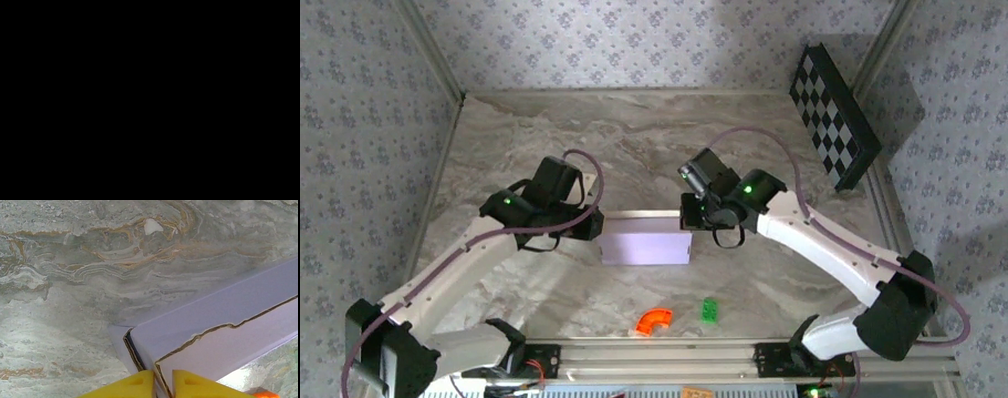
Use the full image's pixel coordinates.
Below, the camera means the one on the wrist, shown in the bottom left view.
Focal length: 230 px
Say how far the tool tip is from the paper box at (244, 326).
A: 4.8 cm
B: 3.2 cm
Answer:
A: 4.8 cm
